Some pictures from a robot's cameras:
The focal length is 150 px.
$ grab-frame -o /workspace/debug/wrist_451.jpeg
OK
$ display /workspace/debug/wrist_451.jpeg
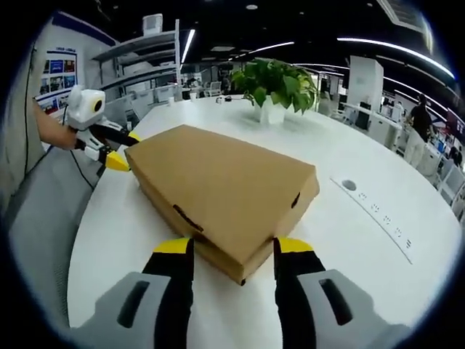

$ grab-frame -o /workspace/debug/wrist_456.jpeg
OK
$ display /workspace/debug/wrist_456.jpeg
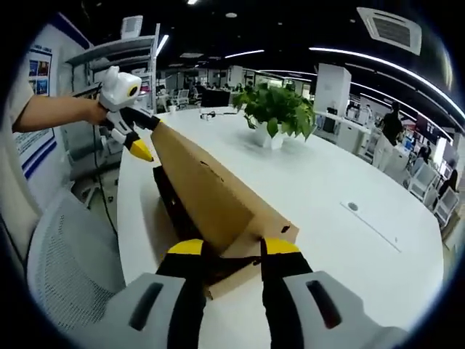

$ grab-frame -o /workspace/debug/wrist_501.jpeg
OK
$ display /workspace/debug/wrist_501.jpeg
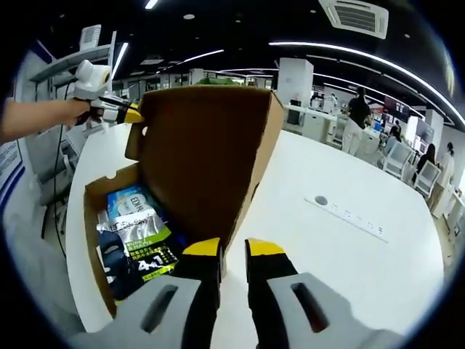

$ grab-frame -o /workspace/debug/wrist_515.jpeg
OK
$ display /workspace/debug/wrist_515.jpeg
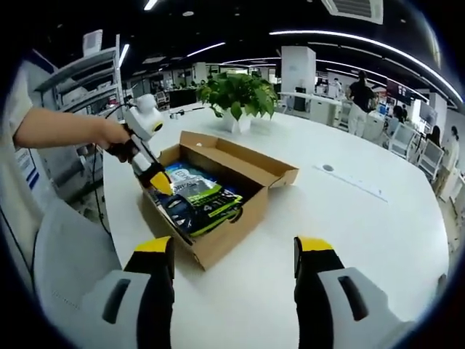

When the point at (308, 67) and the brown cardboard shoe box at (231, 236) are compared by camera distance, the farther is the point at (308, 67).
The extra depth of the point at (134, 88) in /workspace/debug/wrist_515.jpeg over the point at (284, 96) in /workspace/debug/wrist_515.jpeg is 72.4 cm.
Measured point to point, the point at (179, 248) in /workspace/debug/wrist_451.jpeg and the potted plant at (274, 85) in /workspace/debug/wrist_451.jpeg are 57.9 cm apart.
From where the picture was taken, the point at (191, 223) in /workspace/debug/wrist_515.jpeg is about 20.7 cm away.
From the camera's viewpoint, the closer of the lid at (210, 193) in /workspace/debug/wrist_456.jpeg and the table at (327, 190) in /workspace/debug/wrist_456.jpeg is the lid.
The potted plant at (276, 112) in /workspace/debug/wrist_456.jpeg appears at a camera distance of 55.8 cm.
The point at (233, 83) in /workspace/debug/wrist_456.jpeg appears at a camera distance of 573.2 cm.
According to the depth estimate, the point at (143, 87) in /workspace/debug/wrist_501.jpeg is 492.0 cm from the camera.
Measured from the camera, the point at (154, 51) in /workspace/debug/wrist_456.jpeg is 144.6 cm away.
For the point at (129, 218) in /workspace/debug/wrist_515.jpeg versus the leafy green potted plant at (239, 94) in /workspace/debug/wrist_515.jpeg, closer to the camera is the point at (129, 218) in /workspace/debug/wrist_515.jpeg.
